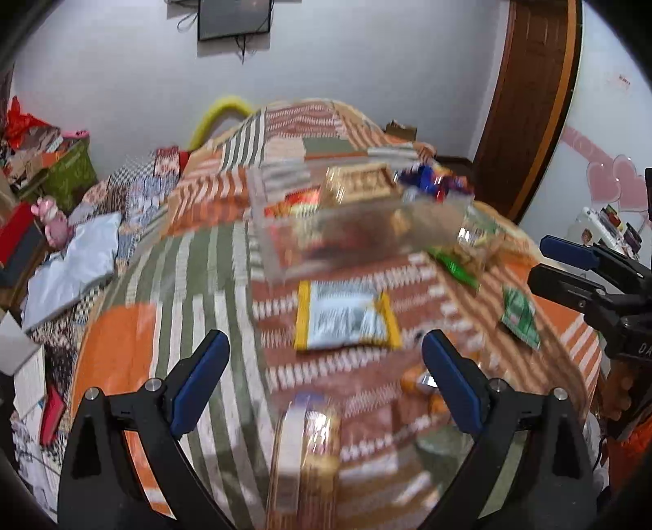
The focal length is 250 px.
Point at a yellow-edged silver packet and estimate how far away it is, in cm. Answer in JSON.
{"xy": [346, 318], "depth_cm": 19.6}
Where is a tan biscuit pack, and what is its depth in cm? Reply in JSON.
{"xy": [361, 184], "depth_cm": 22.0}
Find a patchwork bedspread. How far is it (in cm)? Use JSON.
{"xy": [183, 294], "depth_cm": 22.8}
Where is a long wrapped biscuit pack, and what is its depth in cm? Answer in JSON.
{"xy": [302, 449], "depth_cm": 12.6}
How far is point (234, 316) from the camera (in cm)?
21.8
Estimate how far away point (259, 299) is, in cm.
22.8
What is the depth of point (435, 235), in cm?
28.0
